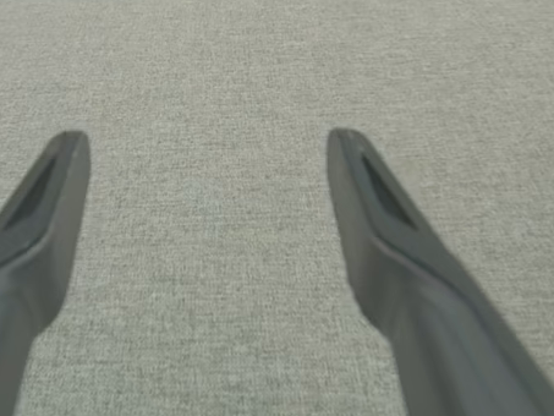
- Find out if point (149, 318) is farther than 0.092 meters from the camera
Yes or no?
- Yes.
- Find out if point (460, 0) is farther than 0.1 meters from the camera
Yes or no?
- Yes.
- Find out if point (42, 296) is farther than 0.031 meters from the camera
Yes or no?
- Yes.
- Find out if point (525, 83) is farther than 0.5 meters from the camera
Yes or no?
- No.
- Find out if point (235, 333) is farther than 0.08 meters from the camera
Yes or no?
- Yes.
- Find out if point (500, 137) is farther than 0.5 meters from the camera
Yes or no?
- No.
